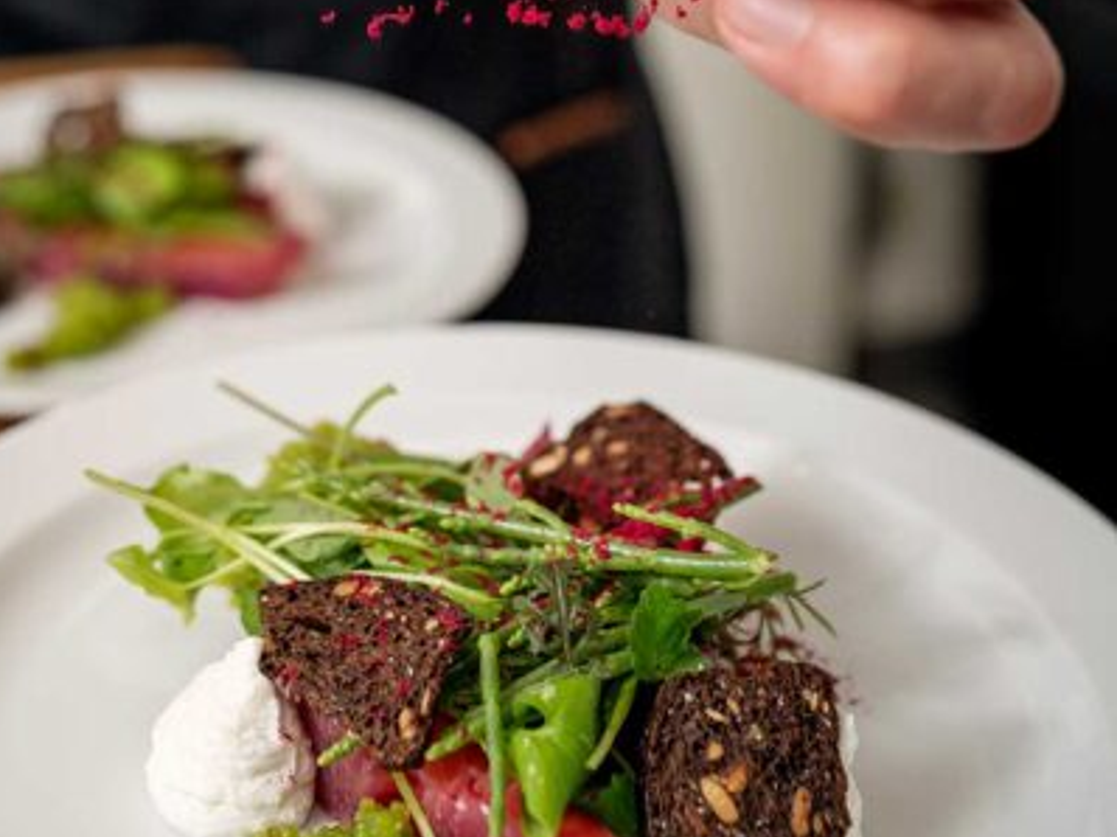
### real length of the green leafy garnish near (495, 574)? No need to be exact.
13 centimetres

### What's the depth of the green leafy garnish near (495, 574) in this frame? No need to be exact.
60 centimetres

